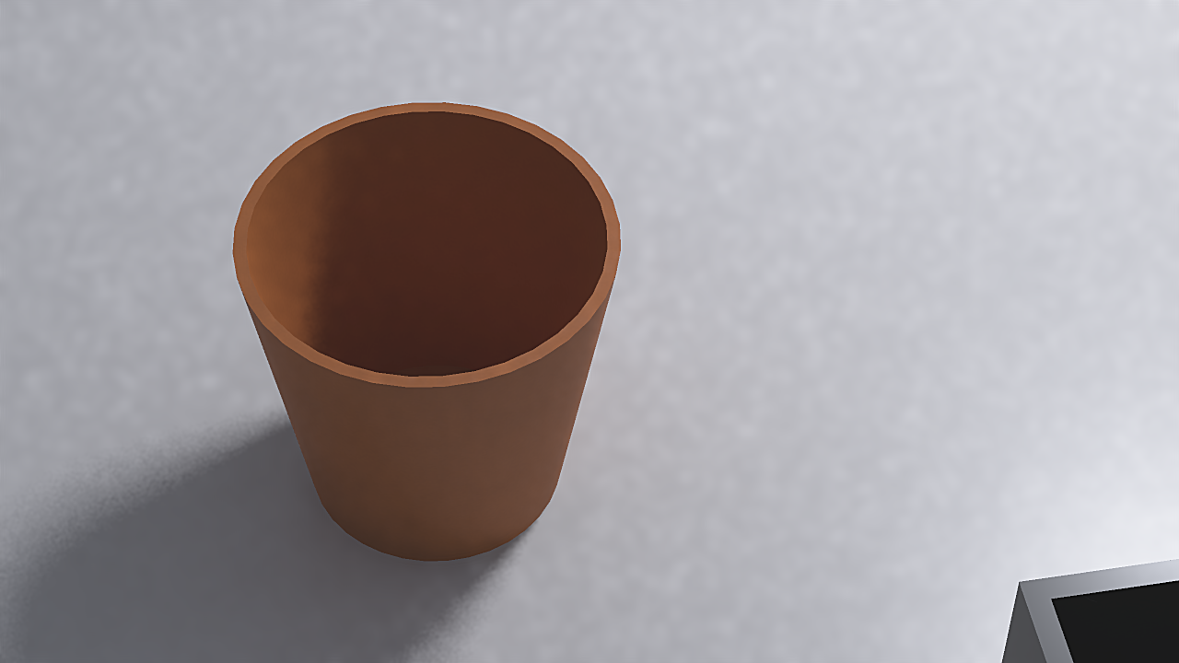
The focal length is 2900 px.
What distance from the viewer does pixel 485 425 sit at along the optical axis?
0.64 metres

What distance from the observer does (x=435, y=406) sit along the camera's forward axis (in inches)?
24.56

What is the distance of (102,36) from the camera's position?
0.80 metres

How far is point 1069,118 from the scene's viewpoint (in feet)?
2.58

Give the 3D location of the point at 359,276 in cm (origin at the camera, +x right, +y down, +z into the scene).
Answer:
(-5.5, -1.3, 69.5)

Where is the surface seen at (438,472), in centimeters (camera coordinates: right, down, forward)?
(-3.4, 3.2, 64.9)

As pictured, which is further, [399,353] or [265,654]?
[399,353]

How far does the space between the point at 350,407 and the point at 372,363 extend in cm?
8.3

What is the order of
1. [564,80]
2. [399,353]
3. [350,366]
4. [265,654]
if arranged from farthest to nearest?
1. [564,80]
2. [399,353]
3. [265,654]
4. [350,366]

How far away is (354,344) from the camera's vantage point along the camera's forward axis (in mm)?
705

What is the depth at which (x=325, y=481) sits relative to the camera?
0.67 metres

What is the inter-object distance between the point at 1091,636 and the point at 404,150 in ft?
0.64

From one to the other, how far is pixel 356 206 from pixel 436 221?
0.068 feet

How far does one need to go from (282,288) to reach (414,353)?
0.06 metres

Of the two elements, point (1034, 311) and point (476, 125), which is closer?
point (476, 125)

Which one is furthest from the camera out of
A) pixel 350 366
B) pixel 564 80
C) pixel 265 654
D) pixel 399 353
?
pixel 564 80

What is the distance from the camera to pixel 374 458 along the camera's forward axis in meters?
0.65

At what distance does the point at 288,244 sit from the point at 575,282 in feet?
0.22

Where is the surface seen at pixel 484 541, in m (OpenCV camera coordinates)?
(-0.025, 0.050, 0.682)

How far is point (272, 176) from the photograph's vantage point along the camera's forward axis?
0.66 meters

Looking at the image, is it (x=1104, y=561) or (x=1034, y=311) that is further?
(x=1034, y=311)

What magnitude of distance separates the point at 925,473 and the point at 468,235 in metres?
0.12

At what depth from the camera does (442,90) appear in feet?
2.59
